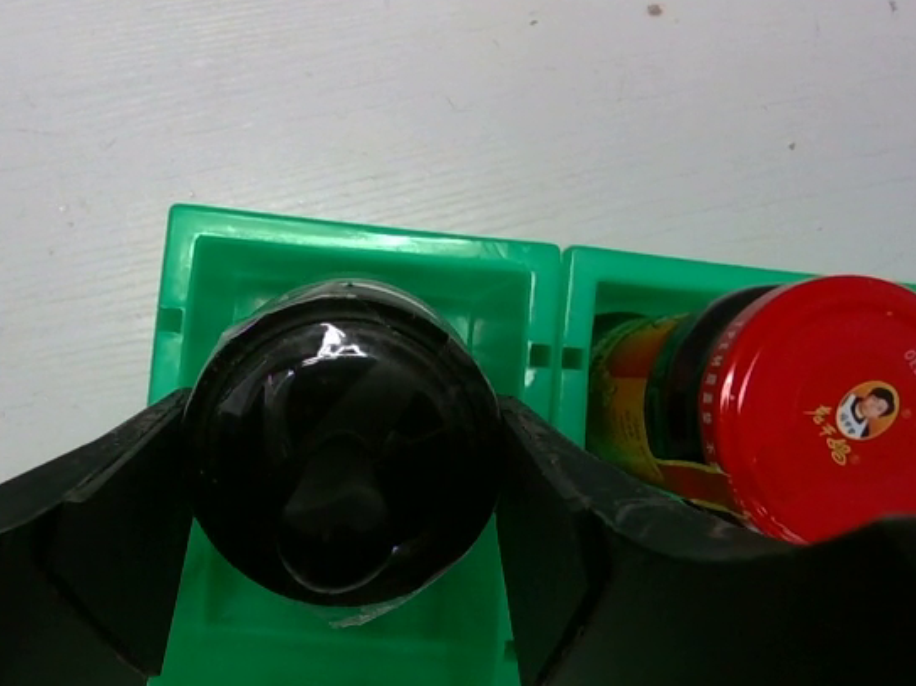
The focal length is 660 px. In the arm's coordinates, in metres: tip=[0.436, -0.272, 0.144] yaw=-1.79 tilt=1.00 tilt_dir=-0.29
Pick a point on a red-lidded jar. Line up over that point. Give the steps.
Red-lidded jar: at (766, 405)
Going straight down, the gripper lands at: (346, 406)
Error right in the image ~ 0.091 m
Error up in the image ~ 0.000 m
Image right, in the arm's axes = (cos(yaw), sin(yaw)) = (cos(-1.79), sin(-1.79)) = (-0.217, -0.976)
Image up, in the arm's axes = (-sin(yaw), cos(yaw)) = (0.976, -0.217)
Move = error right * image right + error up * image up = 0.091 * (-0.217, -0.976) + 0.000 * (0.976, -0.217) = (-0.020, -0.089) m
Target = tip + move = (0.436, -0.272) + (-0.020, -0.089) = (0.416, -0.361) m
Distance to move = sqrt((-0.020)**2 + (-0.089)**2) = 0.091 m
Lined up before moving (within 0.02 m)? 0.091 >= 0.02, so no
